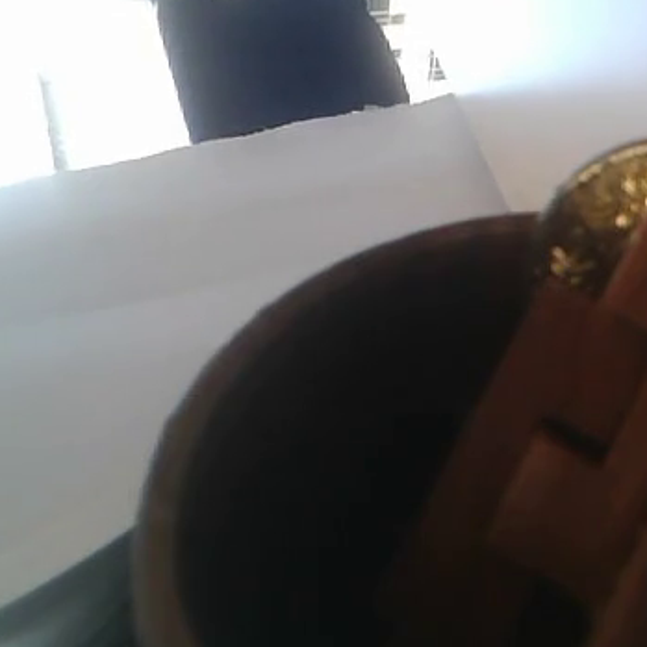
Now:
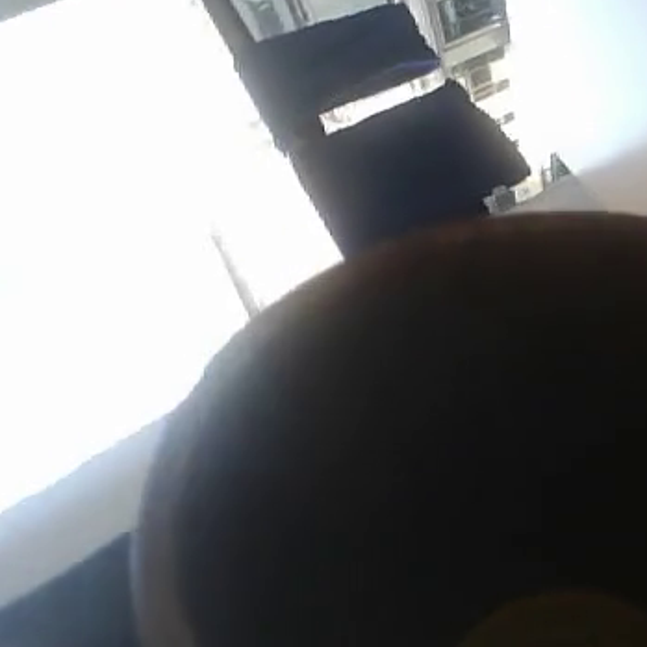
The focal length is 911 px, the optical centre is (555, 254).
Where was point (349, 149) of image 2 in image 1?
[222, 17]
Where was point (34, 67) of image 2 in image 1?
out of view
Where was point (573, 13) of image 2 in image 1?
out of view
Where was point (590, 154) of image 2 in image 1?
[478, 84]
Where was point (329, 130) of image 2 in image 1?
out of view
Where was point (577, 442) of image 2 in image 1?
moved
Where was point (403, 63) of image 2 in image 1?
out of view
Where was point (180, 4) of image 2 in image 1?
out of view
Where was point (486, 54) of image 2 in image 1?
out of view
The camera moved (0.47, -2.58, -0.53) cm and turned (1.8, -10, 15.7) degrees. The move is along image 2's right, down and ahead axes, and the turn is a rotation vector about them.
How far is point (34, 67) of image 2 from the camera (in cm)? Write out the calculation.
Match in image 1: out of view, so can't triangulate
Depth by eye: about 234.5 cm
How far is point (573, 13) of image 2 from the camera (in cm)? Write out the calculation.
Match in image 1: out of view, so can't triangulate
Depth by eye: about 60.1 cm
